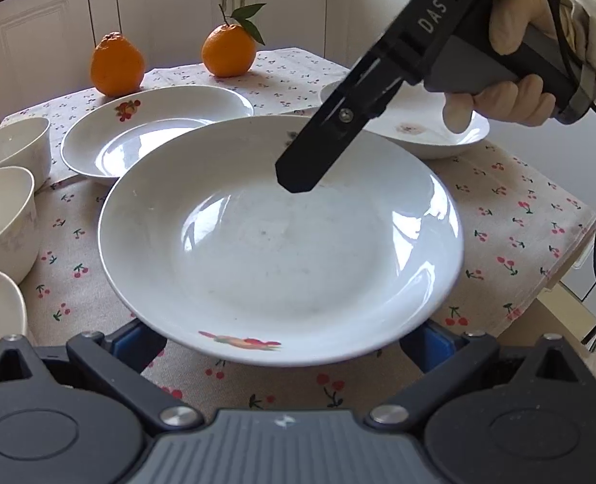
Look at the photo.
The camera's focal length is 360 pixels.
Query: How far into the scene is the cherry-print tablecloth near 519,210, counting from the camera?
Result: 26.7 cm
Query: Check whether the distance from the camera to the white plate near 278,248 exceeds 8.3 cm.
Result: yes
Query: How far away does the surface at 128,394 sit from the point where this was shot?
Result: 6.5 cm
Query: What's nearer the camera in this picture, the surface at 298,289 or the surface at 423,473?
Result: the surface at 423,473
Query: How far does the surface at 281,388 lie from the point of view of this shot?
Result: 15.8 cm
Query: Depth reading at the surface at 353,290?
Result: 16.6 cm
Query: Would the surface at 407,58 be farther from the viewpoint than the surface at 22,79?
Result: no
